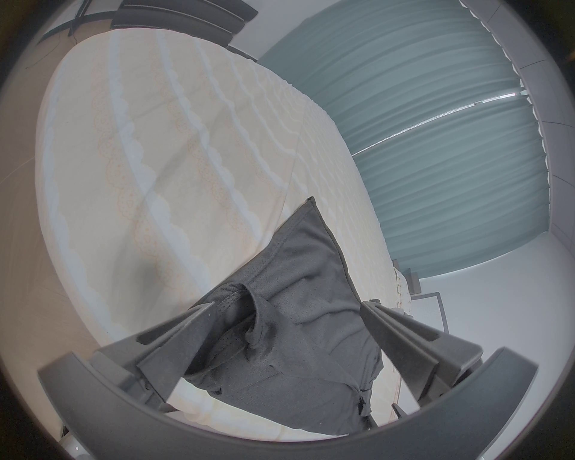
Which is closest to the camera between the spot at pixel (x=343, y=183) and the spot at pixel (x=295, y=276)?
the spot at pixel (x=295, y=276)

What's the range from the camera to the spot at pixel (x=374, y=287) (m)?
0.521 metres

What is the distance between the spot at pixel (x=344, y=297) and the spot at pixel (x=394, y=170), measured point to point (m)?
1.538 metres

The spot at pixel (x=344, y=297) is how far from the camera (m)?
0.286 metres

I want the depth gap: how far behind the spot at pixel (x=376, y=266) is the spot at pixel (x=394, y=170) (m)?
0.633 metres

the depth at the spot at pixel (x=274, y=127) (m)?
0.270 metres

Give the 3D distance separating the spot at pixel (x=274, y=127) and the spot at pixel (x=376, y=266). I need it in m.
0.683 metres

